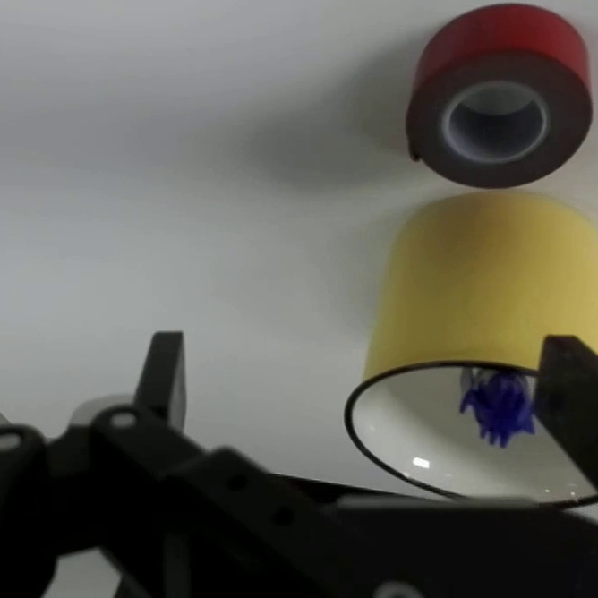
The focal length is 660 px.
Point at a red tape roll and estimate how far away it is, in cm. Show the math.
Location: (499, 117)
Opposite edges: (499, 4), (499, 187)
Span in the image = 187 - 4 = 183 px
Real span ≈ 5.6 cm
Depth = focal length * real span / span in the image = 660 * 5.6 / 183 = 20.2 cm
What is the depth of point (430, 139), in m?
0.212
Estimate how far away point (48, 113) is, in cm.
28.4
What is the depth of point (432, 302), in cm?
21.8
